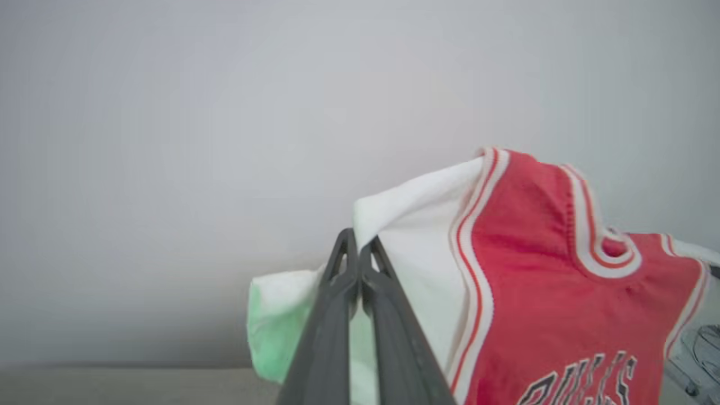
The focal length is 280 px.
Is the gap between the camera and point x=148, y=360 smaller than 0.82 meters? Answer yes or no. Yes.
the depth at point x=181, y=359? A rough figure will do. Approximately 0.36 meters.
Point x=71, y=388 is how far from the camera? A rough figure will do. Approximately 0.25 meters.
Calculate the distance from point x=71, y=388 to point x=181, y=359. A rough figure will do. Approximately 0.12 meters.
